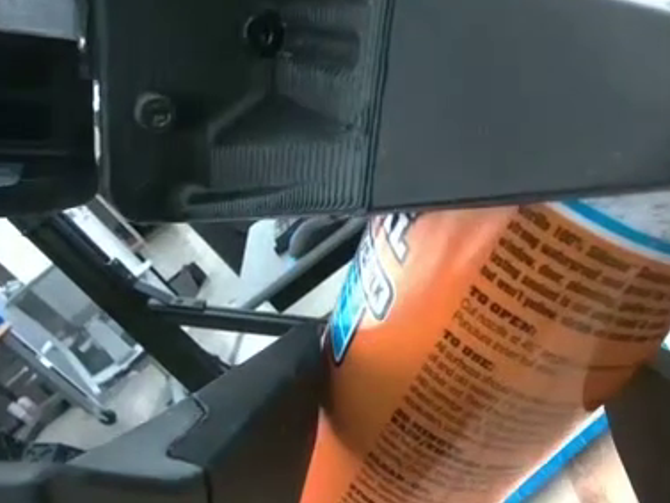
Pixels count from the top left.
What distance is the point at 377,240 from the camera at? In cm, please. 8.7 cm
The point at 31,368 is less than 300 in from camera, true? yep
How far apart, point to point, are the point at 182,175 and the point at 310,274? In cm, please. 93.8 cm
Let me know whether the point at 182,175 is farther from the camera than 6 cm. yep
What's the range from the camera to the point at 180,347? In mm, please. 664 mm
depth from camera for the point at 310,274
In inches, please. 40.2 in
